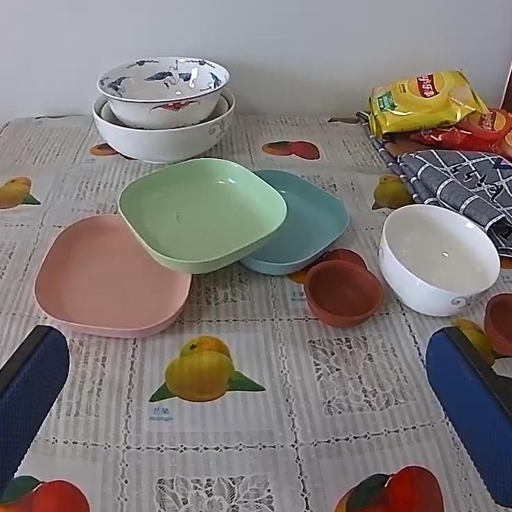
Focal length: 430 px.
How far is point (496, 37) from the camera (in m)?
0.68
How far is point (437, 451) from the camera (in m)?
0.27
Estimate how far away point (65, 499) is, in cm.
22.2
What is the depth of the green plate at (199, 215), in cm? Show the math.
True size ≈ 13.7 cm
Opposite edges: (141, 242), (264, 181)
Size in pixels = √((264 − 141)² + (242 − 181)²) = 137 px
Depth = focal length × true size ÷ size in pixels = 430 × 13.7 ÷ 137 = 43.0 cm
